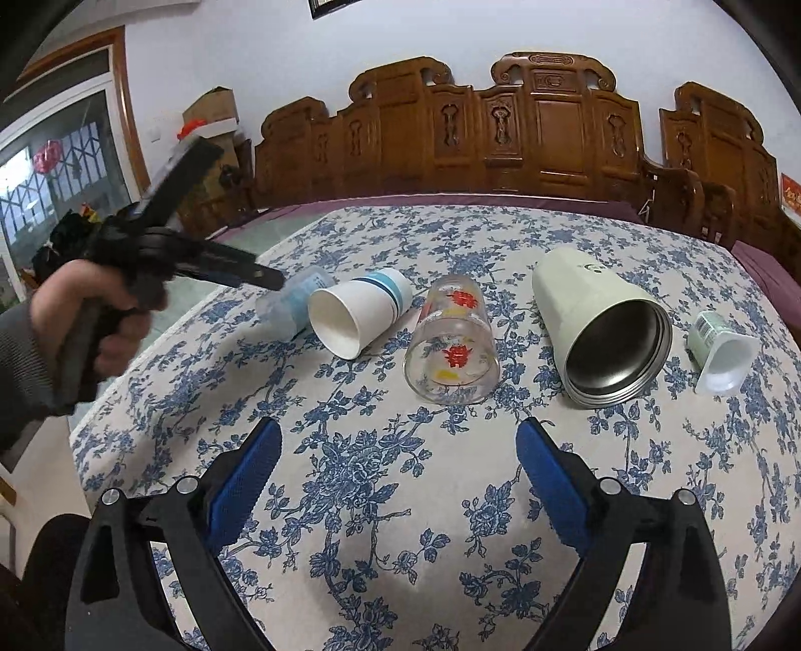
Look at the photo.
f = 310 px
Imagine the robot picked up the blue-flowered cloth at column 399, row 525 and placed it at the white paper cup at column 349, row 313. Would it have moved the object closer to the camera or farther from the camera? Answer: farther
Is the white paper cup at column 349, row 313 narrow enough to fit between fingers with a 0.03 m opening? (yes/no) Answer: no
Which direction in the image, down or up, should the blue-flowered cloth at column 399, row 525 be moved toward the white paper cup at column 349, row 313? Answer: up
